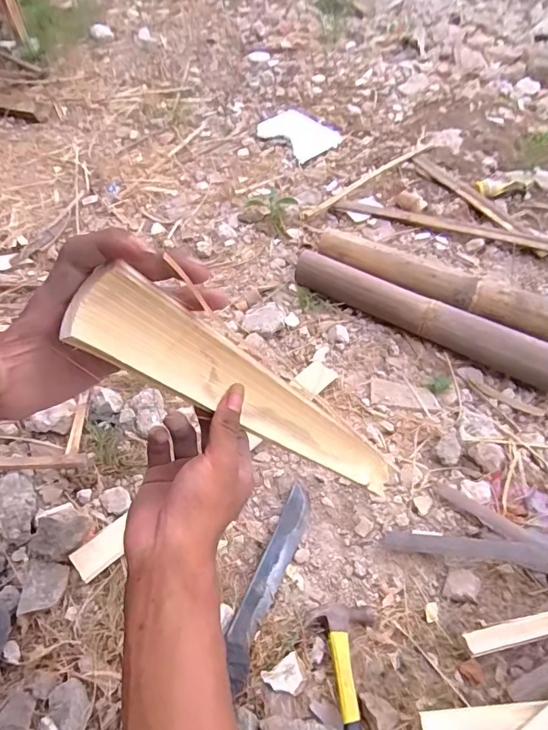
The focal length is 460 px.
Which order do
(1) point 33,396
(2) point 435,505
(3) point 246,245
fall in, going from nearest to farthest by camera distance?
(1) point 33,396
(2) point 435,505
(3) point 246,245

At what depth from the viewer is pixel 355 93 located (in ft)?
5.902

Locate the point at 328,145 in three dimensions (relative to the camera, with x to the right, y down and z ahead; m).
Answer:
(0.160, -0.667, 1.519)

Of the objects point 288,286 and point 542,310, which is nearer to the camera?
point 542,310

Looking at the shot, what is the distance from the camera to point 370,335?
3.129ft

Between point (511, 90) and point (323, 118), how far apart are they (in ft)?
2.228

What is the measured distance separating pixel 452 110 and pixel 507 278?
0.873 m

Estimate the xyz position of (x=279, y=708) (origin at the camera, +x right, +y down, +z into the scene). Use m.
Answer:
(0.007, 0.390, 0.483)

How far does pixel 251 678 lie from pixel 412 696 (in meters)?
0.188

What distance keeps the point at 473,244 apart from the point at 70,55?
205.6 cm

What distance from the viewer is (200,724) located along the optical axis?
20.6cm

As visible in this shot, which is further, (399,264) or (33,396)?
(399,264)

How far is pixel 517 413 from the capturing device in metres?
0.856

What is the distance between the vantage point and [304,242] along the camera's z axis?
1.148 metres

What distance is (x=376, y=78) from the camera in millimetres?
1929

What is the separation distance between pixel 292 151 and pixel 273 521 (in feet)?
3.944

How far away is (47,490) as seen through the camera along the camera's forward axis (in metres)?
0.644

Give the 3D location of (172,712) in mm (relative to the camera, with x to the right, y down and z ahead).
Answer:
(-51, 175, 209)

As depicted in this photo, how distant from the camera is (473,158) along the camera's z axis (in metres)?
1.464

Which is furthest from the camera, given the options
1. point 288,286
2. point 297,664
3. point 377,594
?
point 288,286

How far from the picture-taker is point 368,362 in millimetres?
908

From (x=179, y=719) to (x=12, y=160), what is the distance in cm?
167.6

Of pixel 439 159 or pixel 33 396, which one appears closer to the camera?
pixel 33 396
